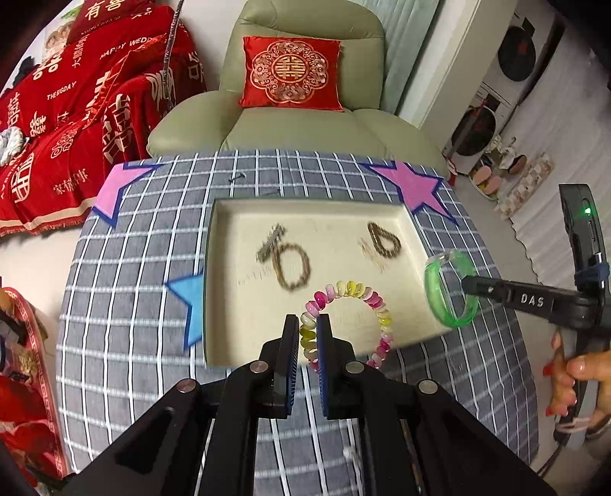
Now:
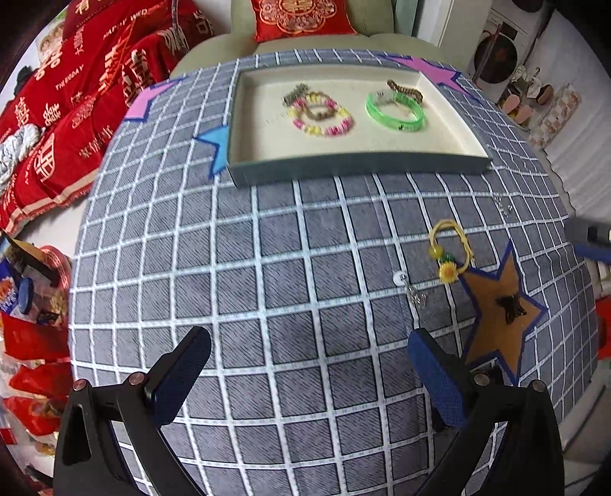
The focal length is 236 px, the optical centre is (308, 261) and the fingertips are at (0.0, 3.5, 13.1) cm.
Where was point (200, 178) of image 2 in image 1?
[175, 345]
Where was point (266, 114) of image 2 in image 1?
[239, 268]
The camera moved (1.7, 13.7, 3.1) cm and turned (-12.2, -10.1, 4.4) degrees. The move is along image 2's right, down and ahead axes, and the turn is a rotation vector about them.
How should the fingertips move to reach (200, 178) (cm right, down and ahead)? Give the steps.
Same point in image 1: (175, 345)
Lens distortion: too large to triangulate
Depth by eye ~ 21.6 cm
Right of the camera ~ -11.2 cm
Down from the camera ~ -8.6 cm
Offset = (right, down, depth) - fingertips = (-11.2, -8.6, 21.6) - (0.0, 3.5, 13.1) = (-11.2, -12.1, 8.5) cm
Is that point where the fingertips would close? no
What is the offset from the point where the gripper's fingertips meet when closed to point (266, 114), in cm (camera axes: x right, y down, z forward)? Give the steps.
Same point in image 1: (239, 268)
Lens distortion: too large to triangulate
Depth by eye ~ 24.4 cm
Right of the camera ~ -5.0 cm
Down from the camera ~ -17.8 cm
Offset = (right, down, depth) - fingertips = (-5.0, -17.8, 24.4) - (0.0, 3.5, 13.1) = (-5.0, -21.3, 11.3) cm
Is that point where the fingertips would close? no
